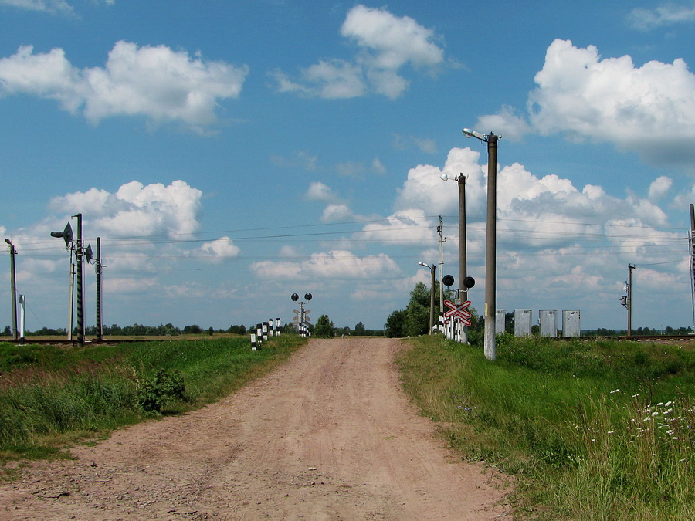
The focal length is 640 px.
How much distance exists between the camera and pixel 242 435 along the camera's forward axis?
33.5 ft

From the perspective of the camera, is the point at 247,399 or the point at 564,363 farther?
the point at 564,363

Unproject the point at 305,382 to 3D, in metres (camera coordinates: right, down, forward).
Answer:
(-1.10, 3.24, 16.91)

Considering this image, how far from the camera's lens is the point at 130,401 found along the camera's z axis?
38.8 ft

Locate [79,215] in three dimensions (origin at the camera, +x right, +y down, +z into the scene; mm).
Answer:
(-16950, -2835, 41320)

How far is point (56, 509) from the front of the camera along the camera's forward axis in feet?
20.4

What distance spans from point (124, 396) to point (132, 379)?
0.87 metres

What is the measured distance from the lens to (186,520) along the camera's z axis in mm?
6007

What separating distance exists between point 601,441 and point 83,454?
6.61 metres

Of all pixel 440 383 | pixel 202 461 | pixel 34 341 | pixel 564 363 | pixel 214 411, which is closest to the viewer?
pixel 202 461

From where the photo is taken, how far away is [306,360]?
22.0m

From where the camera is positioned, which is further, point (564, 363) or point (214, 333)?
point (214, 333)

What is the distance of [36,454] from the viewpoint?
320 inches

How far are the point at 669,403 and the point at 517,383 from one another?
15.7ft

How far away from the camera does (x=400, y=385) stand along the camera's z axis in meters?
16.2

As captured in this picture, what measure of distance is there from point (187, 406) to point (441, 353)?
1125 centimetres

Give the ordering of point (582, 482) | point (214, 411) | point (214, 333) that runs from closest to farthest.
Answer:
point (582, 482), point (214, 411), point (214, 333)

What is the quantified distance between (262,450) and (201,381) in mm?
7518

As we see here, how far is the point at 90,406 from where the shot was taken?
1088cm

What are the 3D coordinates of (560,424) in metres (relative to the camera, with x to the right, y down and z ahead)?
(3.21, 2.48, 9.43)

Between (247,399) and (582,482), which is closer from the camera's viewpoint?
(582,482)

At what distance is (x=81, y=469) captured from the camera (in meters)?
7.71

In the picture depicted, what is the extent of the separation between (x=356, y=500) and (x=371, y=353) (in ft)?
57.4
